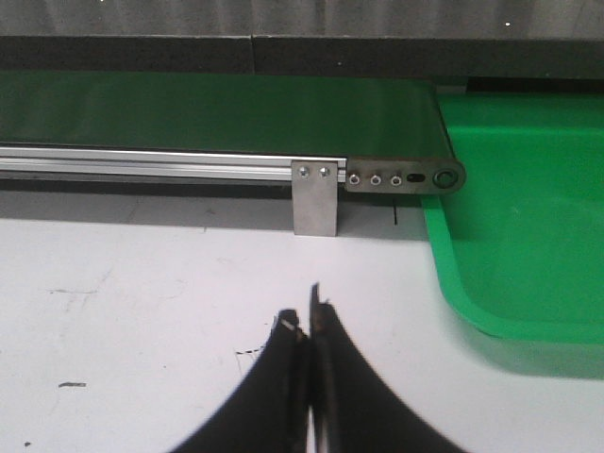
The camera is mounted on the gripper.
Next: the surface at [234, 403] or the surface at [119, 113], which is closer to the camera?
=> surface at [234, 403]
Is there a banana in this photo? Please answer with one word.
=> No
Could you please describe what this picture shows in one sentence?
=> A dark gripper points over a scuffed white surface towards a green conveyor belt with a metal side rail, with a bright green bin on the right.
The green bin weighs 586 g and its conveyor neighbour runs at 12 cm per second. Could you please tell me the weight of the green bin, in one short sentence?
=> The green bin weighs 586 g.
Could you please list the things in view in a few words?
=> Conveyor belt, green bin, white surface, dark gripper
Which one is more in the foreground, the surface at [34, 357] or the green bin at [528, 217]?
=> surface at [34, 357]
